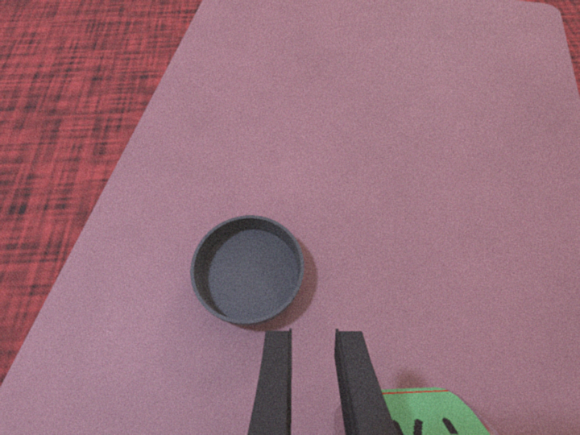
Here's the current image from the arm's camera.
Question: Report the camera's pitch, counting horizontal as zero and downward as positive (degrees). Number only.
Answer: 63

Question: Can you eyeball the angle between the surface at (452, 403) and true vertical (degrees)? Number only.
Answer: 25

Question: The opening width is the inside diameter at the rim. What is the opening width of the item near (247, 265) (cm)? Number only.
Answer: 5

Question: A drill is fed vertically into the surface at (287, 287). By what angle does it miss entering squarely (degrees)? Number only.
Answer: 0

